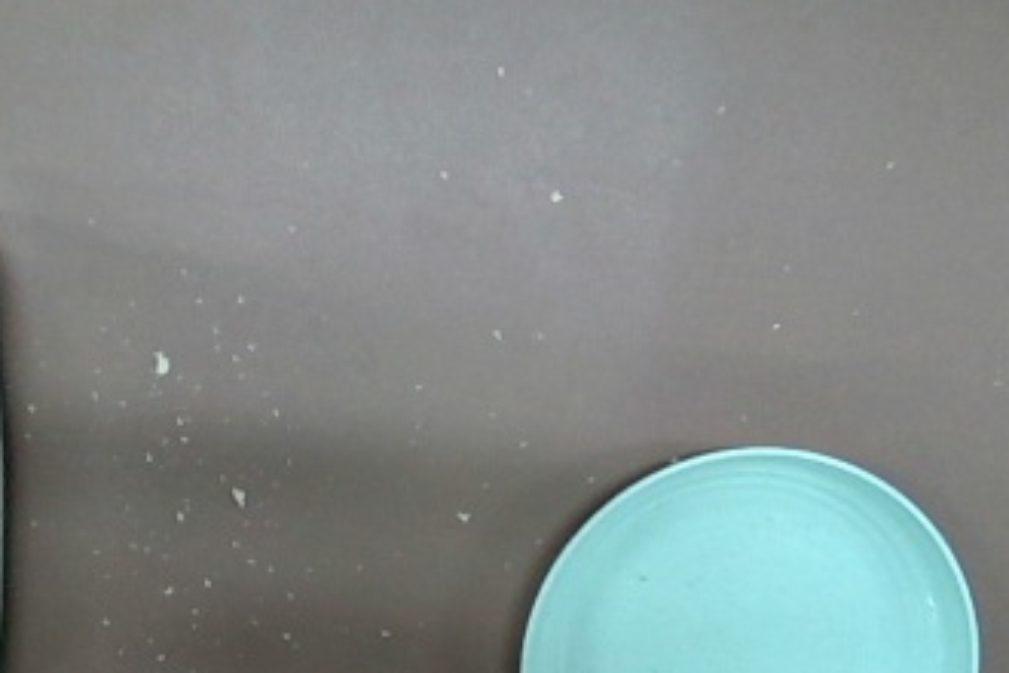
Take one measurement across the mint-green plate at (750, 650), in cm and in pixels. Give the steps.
True span: about 20.0 cm
Opposite edges: (521, 668), (976, 668)
Span in pixels = 976 - 521 = 455 px
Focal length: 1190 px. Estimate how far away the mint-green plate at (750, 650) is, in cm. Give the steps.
Depth = focal length * true span / span in pixels = 1190 * 20.0 / 455 = 52.3 cm
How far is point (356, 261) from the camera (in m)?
0.501
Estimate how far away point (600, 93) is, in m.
0.490
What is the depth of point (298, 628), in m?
0.527
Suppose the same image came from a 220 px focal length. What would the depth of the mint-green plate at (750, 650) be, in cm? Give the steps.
Depth = focal length * true span / span in pixels = 220 * 20.0 / 455 = 9.7 cm
